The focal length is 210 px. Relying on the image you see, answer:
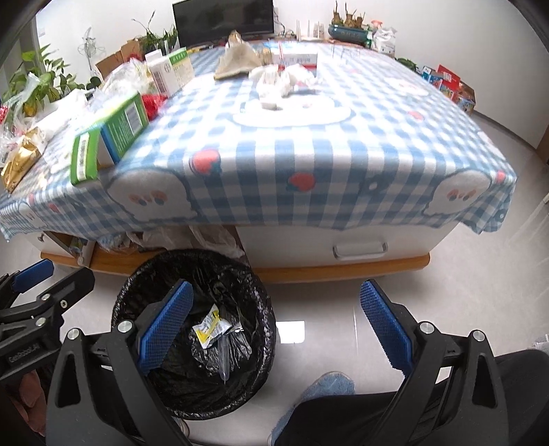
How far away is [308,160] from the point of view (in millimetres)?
157

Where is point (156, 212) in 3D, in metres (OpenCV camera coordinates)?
(-0.129, -0.012, 0.207)

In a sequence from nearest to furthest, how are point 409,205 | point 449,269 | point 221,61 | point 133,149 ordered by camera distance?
1. point 133,149
2. point 409,205
3. point 221,61
4. point 449,269

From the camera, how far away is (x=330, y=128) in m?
0.174

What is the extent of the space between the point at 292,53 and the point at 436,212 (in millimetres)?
286

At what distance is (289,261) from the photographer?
1.289 ft

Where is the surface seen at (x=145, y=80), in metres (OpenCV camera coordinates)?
(-0.201, -0.219, 0.230)

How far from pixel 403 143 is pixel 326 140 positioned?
0.078m

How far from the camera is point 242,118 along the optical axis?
0.189 meters

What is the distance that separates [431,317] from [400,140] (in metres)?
0.584

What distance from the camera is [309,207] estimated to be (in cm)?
20.1

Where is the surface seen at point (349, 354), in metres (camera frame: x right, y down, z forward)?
(0.189, 0.334, 0.443)

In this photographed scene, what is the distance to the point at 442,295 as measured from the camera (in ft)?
1.622

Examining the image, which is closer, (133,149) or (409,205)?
(133,149)

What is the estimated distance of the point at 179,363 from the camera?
0.366 meters

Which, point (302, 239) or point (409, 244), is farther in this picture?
point (409, 244)

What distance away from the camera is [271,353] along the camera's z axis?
0.820 feet

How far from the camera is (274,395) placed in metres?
0.395

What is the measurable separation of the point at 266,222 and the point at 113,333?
0.184 m

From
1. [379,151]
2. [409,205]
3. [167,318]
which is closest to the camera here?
[167,318]

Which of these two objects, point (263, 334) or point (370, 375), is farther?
point (370, 375)

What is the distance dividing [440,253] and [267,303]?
0.651m

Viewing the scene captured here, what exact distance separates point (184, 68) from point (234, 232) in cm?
29.5
